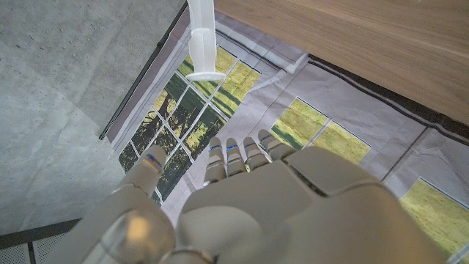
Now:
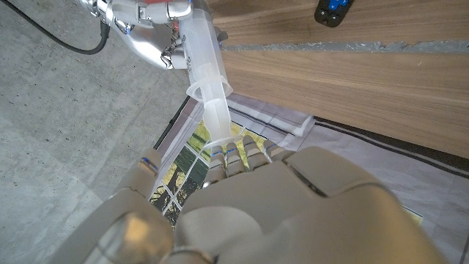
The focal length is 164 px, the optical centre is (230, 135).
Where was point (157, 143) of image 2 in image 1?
[144, 67]
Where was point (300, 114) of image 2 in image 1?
[296, 49]
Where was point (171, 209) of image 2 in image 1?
[164, 132]
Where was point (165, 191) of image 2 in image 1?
[157, 116]
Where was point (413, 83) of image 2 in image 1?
[407, 23]
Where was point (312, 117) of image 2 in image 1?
[307, 55]
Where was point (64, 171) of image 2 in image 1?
[47, 85]
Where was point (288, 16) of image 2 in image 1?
out of view
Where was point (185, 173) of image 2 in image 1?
[176, 100]
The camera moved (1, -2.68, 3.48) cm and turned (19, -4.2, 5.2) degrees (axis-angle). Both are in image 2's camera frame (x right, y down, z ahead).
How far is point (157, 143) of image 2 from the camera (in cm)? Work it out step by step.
In image 1: (144, 67)
Lens distortion: small, but non-square pixels can throw off triangulation
Depth by eye ≈ 93.7 cm
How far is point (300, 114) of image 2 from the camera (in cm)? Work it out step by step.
In image 1: (296, 49)
Lens distortion: small, but non-square pixels can throw off triangulation
Depth by eye ≈ 56.8 cm
